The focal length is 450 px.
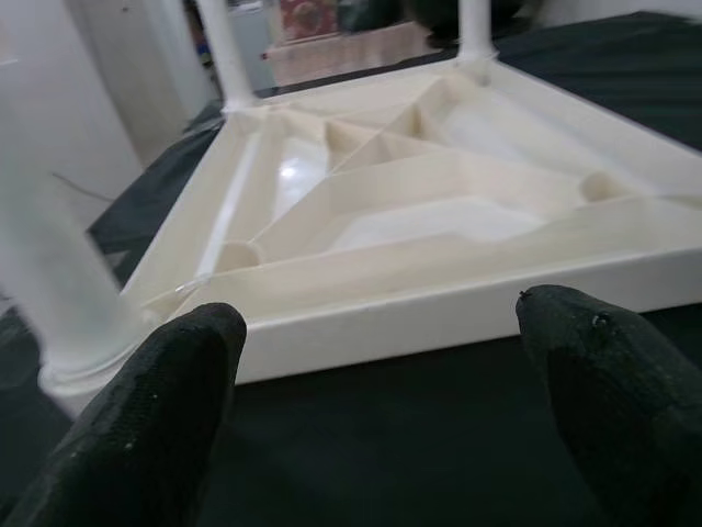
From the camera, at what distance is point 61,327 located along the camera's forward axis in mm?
190

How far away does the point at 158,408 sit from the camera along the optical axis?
65mm

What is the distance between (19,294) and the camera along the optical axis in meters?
0.18

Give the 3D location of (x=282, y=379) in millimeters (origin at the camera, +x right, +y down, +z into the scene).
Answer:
(-33, 53, 212)

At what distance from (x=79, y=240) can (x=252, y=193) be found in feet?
0.56

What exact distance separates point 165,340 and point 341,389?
13.6cm

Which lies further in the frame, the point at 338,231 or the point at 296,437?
the point at 338,231

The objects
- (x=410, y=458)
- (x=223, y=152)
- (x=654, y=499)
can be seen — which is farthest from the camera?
(x=223, y=152)

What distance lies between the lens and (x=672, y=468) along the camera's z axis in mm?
59

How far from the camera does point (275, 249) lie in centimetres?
27.4

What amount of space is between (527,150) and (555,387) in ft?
1.04

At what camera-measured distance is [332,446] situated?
7.11 inches

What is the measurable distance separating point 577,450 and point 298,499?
116 millimetres

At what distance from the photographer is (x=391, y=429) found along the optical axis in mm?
182

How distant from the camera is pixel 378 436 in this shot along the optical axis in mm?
180

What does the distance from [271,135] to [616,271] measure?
15.23 inches

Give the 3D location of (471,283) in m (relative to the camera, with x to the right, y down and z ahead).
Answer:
(0.049, 0.008, 0.190)

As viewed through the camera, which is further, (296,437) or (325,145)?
(325,145)

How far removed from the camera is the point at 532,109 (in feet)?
1.31

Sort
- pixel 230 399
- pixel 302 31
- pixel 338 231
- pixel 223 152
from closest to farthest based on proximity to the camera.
pixel 230 399
pixel 338 231
pixel 223 152
pixel 302 31

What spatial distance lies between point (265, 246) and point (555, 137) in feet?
0.74

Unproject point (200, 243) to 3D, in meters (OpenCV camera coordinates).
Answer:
(-0.097, -0.014, 0.285)

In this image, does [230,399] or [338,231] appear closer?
[230,399]
